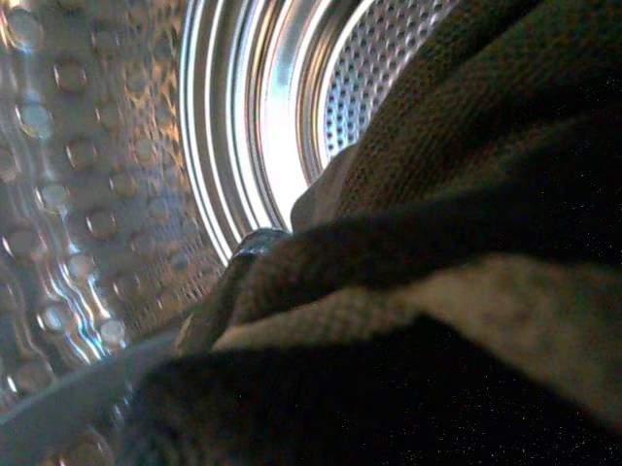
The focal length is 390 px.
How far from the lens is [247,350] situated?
67 millimetres

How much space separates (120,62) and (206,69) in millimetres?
88

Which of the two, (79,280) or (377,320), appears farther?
(79,280)

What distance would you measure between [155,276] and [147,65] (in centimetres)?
20.6

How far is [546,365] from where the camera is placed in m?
0.06

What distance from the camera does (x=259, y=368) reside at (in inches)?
2.49

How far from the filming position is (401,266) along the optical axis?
2.59 inches

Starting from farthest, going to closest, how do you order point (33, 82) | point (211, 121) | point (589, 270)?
point (211, 121) → point (33, 82) → point (589, 270)

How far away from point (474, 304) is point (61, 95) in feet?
1.18

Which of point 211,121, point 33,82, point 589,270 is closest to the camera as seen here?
point 589,270

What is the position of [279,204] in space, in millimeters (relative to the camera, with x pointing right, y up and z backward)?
(-37, 29, -475)

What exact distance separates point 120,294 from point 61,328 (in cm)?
5.5

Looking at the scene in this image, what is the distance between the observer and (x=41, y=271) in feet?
0.97

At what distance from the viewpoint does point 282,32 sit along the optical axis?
43.1cm

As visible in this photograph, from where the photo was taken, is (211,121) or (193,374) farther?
(211,121)

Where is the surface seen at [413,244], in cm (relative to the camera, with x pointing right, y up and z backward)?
(1.7, -0.3, -6.6)

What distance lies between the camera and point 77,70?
1.058 ft

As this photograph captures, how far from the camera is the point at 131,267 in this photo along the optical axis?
363mm

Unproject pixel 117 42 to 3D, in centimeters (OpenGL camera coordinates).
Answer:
(-17.2, 16.6, -34.8)

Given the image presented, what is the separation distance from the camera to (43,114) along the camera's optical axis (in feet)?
0.99

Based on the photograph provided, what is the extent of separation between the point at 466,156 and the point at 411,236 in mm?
15

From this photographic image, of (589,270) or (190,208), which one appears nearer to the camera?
(589,270)

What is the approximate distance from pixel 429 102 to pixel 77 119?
351mm
